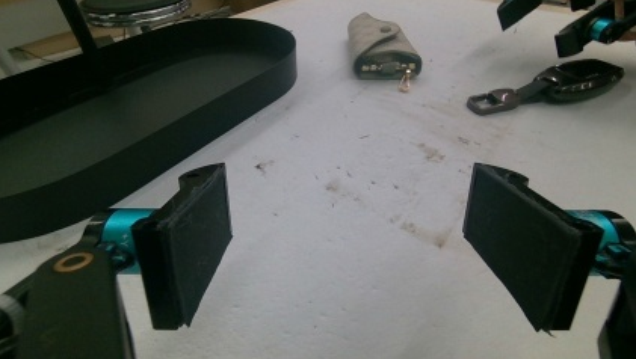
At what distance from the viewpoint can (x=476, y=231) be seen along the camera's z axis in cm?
10.4

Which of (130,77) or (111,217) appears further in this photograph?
(130,77)

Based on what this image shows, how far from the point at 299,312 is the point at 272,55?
10.61 inches

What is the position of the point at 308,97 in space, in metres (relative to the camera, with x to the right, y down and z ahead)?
(-0.008, -0.071, 0.284)

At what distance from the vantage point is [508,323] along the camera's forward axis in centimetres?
13.8

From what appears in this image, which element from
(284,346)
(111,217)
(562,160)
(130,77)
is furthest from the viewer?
(130,77)

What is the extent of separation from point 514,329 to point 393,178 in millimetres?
100

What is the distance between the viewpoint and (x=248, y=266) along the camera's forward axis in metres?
0.16

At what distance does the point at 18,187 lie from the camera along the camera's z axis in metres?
0.20

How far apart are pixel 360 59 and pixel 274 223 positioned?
0.616 ft

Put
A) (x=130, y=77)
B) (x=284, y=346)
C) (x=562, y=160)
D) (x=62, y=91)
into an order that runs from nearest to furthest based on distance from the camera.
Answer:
(x=284, y=346), (x=562, y=160), (x=62, y=91), (x=130, y=77)

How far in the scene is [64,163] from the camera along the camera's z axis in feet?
0.72

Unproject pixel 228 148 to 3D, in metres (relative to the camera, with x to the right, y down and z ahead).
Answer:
(-0.062, -0.022, 0.228)

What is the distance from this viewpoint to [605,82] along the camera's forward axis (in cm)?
26.9

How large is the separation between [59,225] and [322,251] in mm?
143

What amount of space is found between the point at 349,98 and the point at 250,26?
5.76 inches

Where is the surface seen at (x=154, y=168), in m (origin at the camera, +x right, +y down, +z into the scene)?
(-0.103, -0.007, 0.205)

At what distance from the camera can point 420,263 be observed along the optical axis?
0.524 feet

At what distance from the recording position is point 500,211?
0.09m

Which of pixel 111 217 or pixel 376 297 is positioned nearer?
pixel 111 217

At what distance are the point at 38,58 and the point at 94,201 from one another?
2.40m

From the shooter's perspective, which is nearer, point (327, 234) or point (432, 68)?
point (327, 234)

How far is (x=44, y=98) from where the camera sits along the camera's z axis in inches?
10.34
